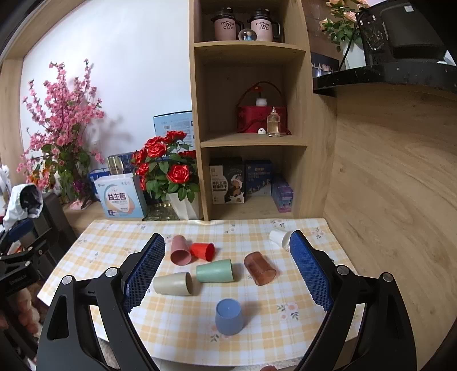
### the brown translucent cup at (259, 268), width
6.5 cm

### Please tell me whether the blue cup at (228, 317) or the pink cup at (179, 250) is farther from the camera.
It would be the pink cup.

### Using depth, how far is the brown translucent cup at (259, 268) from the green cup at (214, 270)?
My estimate is 12.8 cm.

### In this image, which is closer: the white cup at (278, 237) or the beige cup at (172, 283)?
The closer one is the beige cup.

